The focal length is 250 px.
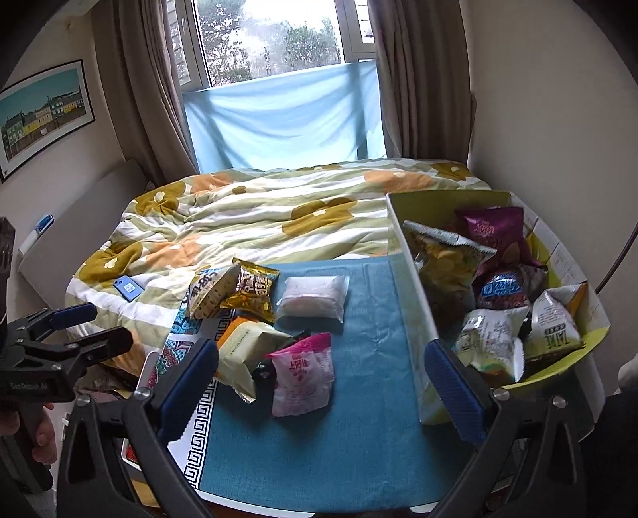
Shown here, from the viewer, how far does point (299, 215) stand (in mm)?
906

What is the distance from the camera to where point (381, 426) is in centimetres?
23.5

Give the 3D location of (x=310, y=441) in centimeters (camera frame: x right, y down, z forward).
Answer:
(-1.2, 19.6, 23.4)

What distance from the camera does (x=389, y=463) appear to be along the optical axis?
202 millimetres

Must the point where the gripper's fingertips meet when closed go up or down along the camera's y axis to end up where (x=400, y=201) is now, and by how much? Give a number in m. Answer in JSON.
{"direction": "up", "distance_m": 0.144}

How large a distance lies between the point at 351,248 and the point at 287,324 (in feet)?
1.318

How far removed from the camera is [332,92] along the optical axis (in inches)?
45.67

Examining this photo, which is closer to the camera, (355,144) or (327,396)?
(327,396)

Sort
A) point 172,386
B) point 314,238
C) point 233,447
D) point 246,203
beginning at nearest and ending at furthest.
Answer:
1. point 172,386
2. point 233,447
3. point 314,238
4. point 246,203

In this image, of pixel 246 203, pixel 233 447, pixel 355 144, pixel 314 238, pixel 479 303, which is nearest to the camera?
pixel 233 447

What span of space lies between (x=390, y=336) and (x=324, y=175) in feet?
3.002

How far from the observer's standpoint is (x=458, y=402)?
78mm

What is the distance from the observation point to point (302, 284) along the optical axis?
37.0cm

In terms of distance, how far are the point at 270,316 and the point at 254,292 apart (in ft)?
0.148

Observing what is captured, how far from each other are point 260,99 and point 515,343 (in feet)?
5.206

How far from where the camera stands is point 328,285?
1.170 feet

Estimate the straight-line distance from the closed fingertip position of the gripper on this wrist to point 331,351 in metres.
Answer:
0.184

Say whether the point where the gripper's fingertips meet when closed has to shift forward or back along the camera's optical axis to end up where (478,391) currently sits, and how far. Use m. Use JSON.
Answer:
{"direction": "back", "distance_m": 0.058}

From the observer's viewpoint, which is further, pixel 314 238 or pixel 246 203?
pixel 246 203

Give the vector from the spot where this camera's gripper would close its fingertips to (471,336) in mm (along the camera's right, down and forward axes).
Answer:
(155, 30, 85)

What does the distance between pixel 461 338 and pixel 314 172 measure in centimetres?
105.4

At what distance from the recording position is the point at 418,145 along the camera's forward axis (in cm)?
123.9

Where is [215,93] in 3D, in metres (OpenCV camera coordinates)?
(-0.645, -1.098, 1.109)

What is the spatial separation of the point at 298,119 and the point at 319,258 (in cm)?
106.3

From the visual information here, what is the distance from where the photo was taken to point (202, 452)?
0.224 metres

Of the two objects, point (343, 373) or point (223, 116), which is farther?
point (223, 116)

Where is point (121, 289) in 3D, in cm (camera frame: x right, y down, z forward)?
(-73.8, 6.4, 68.4)
